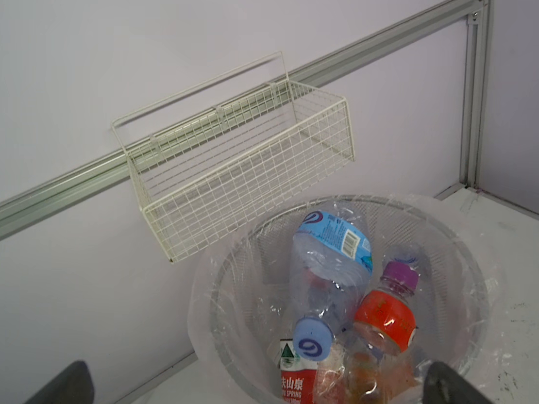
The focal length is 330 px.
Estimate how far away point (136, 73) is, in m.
0.436
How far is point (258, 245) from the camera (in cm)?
42.8
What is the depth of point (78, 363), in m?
0.091
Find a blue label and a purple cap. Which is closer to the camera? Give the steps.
Blue label: at (342, 237), depth ≈ 36.4 cm
Purple cap: at (396, 271), depth ≈ 32.3 cm
Depths: 32.3 < 36.4
Closer: purple cap
